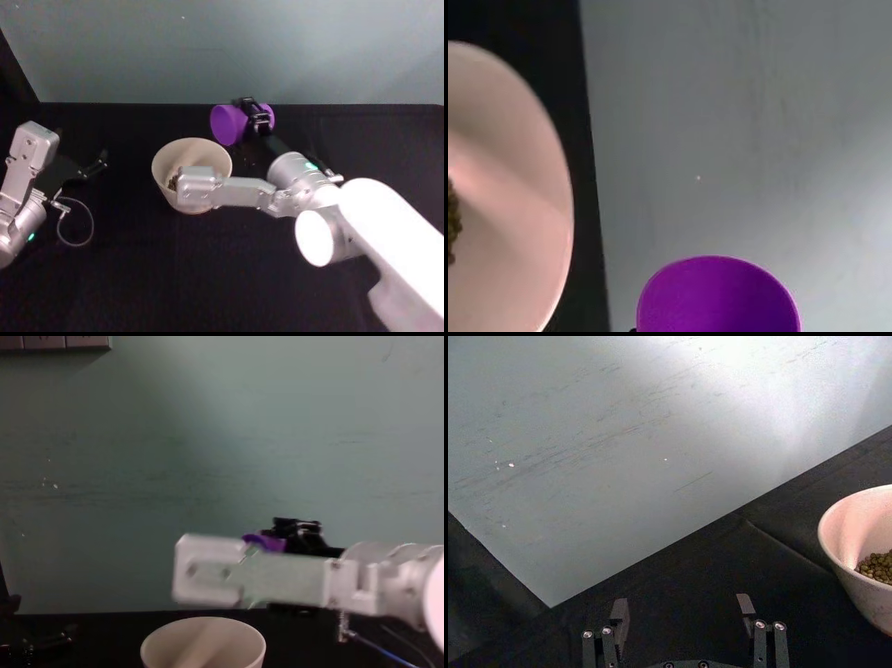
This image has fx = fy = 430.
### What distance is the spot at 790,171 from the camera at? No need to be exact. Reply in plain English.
Approximately 685 millimetres.

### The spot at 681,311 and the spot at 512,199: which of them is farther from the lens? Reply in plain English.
The spot at 512,199 is farther.

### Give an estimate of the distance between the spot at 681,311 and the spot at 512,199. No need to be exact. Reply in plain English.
It comes to 130 millimetres.

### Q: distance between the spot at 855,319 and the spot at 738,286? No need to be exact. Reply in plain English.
roughly 589 millimetres

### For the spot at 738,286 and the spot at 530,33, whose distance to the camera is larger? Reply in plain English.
My answer is the spot at 530,33.

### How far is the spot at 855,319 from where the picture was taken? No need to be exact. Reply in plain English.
Its depth is about 646 millimetres.

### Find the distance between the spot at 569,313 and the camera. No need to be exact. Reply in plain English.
Looks like 371 millimetres.

